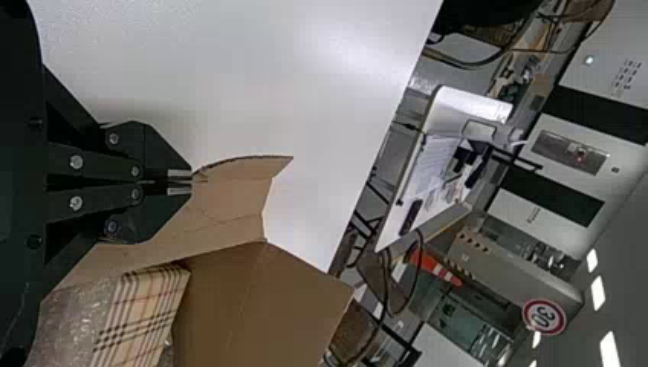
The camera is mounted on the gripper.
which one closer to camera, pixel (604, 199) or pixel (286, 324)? Pixel (286, 324).
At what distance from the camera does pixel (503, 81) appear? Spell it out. Four hundred thirteen centimetres.
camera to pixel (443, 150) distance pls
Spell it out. One hundred nineteen centimetres.
